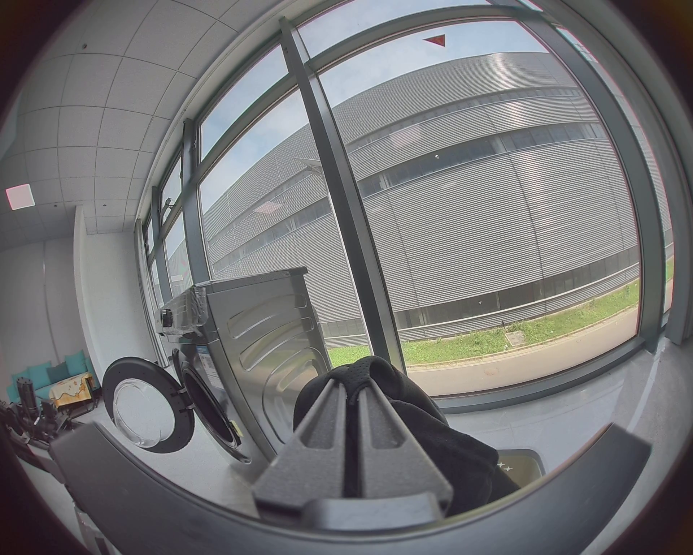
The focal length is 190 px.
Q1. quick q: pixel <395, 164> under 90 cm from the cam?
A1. Yep

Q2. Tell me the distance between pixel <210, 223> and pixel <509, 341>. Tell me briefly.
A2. Measured point to point, pixel <210, 223> and pixel <509, 341> are 217.9 cm apart.

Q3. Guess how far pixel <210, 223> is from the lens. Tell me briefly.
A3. Pixel <210, 223> sits 139.3 cm from the camera.

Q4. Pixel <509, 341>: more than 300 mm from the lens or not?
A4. Yep

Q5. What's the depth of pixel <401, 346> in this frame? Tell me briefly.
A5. Along the camera's viewing axis, pixel <401, 346> is 81.8 cm out.

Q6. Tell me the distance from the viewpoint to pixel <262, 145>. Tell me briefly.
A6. Seen from the camera, pixel <262, 145> lies at a depth of 102.3 cm.

